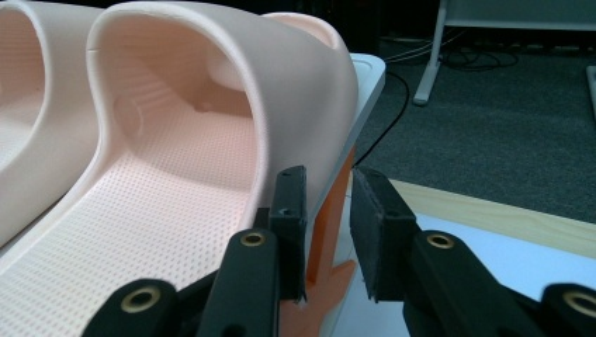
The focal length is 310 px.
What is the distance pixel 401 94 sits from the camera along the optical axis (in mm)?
1649

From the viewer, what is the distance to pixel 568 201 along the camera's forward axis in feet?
3.479

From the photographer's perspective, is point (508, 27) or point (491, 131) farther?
point (508, 27)

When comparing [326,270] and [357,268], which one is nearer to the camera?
[326,270]

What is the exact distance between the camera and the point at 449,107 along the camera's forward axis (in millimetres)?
1518

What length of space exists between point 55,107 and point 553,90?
1.955 m

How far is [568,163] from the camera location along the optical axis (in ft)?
3.842

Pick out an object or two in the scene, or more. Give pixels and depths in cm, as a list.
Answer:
- orange leg [331, 216]: 17.4 cm

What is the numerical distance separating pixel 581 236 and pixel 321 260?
0.303m

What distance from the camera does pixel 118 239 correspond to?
143mm

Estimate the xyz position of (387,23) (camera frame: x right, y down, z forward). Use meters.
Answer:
(0.614, -0.996, 2.083)

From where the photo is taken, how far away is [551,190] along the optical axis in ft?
3.615

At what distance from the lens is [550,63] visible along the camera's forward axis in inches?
65.16

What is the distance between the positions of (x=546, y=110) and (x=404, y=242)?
175.8 cm

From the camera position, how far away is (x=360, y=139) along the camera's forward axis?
1.449 m

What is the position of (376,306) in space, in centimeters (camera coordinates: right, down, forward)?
(6.9, 12.3, 26.9)

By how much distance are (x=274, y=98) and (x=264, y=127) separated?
13mm

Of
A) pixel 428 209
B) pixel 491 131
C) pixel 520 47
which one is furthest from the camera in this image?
pixel 520 47
